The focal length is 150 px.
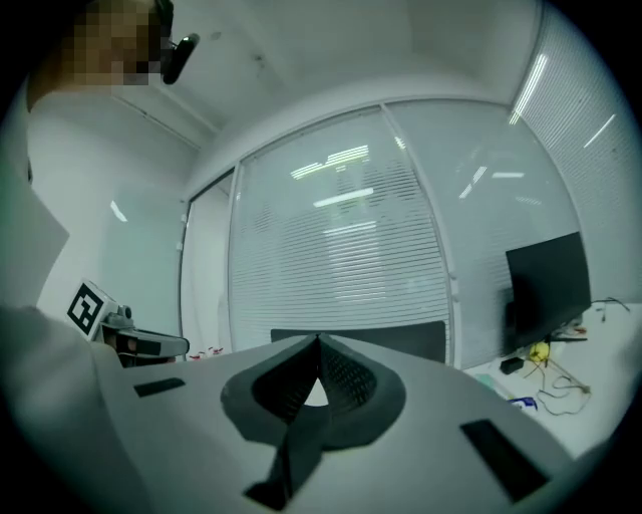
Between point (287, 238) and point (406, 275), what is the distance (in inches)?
24.51

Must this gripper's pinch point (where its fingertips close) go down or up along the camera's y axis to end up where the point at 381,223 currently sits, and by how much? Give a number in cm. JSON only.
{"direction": "up", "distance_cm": 21.8}

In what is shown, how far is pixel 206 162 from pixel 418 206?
89.02 inches

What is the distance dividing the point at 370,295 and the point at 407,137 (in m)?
0.907

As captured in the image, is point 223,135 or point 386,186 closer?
point 386,186

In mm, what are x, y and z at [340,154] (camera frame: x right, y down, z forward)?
(117, -631, 800)

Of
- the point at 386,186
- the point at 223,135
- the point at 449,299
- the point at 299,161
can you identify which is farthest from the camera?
the point at 223,135

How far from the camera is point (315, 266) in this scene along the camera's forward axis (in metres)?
0.737

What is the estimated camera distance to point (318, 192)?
31.64 inches

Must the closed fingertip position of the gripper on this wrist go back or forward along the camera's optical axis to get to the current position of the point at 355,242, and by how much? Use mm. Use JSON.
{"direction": "forward", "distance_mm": 582}

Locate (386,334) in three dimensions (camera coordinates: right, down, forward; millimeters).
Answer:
(258, 298, 533)

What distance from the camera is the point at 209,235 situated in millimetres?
1878

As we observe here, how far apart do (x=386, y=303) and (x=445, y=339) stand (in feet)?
0.933

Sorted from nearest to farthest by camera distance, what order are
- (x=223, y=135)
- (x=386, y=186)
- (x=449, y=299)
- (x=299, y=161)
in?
(x=449, y=299)
(x=386, y=186)
(x=299, y=161)
(x=223, y=135)

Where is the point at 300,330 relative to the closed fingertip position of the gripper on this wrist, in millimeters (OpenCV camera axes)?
(-89, 279, 555)

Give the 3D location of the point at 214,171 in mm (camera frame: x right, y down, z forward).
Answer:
(-1135, -936, 1280)

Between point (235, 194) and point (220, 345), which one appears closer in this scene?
point (235, 194)

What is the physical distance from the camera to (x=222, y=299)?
1.844 meters

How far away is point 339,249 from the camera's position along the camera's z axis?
2.330ft

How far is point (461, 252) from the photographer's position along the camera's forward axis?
0.505 m

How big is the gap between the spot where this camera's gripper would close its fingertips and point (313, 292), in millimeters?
621

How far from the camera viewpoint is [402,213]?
2.073 ft

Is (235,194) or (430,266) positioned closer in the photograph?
(430,266)

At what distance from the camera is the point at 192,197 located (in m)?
1.371

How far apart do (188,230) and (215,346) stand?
5.131 feet

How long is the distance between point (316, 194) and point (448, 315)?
869mm

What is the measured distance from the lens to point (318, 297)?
70.6 cm
